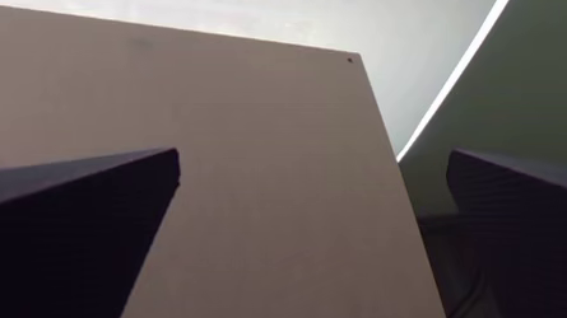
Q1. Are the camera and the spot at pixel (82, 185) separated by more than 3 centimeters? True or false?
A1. true

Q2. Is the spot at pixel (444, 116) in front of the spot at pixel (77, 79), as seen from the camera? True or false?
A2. false

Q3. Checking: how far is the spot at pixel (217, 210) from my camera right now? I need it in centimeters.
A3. Depth: 42.5 centimeters.

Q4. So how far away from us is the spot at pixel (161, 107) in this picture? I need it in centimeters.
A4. Maybe 48.0 centimeters.

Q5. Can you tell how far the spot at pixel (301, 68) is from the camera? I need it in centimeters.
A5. I'd estimate 58.0 centimeters.

